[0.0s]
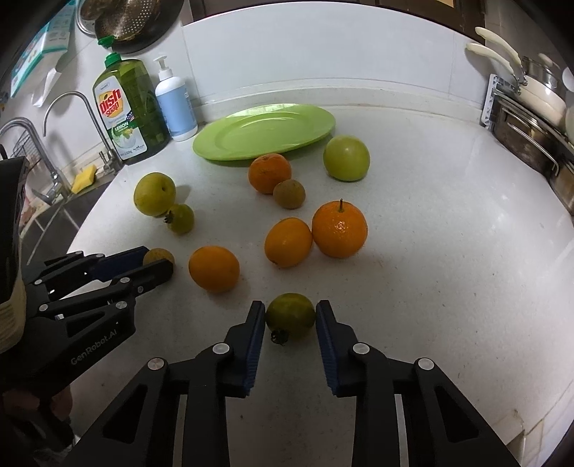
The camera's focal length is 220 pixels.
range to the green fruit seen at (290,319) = 115 mm.
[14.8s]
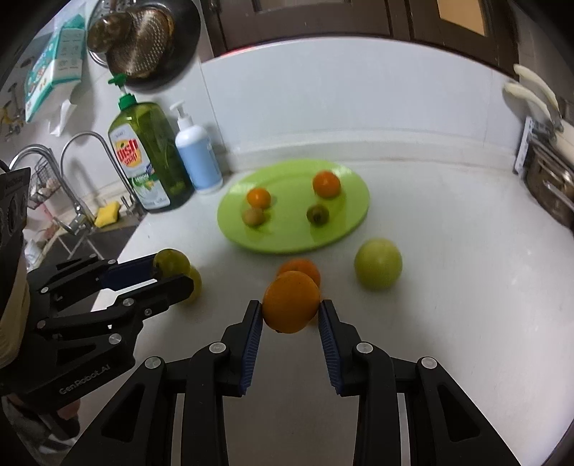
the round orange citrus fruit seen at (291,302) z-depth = 109 mm.
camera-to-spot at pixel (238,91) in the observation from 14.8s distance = 325 mm.
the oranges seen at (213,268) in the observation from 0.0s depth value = 137 mm.
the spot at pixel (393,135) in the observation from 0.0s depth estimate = 290 mm.
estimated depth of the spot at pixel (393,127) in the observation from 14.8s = 352 mm.
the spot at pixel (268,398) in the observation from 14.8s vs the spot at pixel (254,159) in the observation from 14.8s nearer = The spot at pixel (268,398) in the observation from 14.8s.
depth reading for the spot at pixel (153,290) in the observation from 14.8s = 110 mm.
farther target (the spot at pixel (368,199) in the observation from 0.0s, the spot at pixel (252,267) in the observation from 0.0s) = The spot at pixel (368,199) in the observation from 0.0s.
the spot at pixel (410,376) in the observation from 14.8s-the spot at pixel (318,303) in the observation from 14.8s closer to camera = The spot at pixel (410,376) in the observation from 14.8s.
